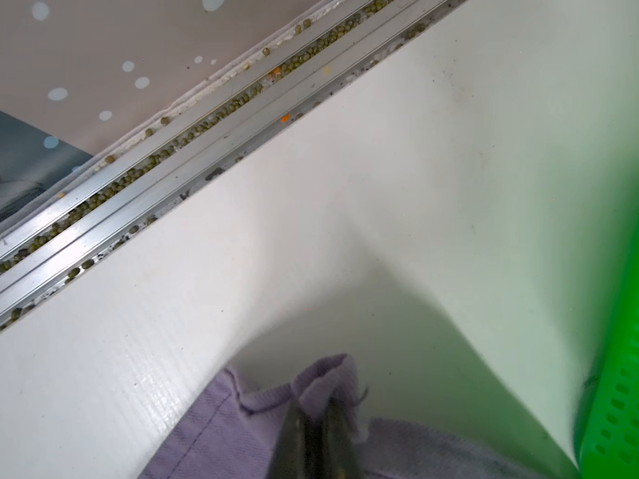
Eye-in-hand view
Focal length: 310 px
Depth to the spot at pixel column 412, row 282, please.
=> About 0.17 m.
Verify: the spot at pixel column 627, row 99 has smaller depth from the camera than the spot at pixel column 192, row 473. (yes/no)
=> No
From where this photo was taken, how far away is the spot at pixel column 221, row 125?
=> I'd estimate 0.21 m.
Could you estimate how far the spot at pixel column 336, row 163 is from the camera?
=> 0.17 m from the camera.
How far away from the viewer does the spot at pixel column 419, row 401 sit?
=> It's 0.17 m away.
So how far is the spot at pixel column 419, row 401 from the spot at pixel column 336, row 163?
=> approx 0.13 m
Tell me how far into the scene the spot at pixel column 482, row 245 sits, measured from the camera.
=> Depth: 0.17 m.
